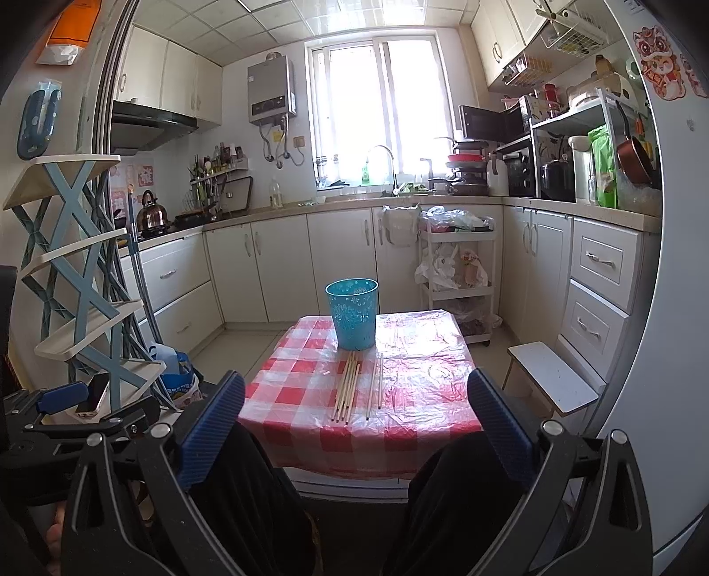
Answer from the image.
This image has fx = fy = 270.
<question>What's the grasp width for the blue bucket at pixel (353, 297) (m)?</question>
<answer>About 0.111 metres</answer>
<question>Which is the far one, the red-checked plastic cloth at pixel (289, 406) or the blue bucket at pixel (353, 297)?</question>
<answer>The blue bucket</answer>
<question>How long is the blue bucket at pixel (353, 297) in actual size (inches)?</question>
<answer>About 7.6 inches</answer>
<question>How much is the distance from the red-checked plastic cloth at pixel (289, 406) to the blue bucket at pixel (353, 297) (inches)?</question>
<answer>About 11.2 inches</answer>
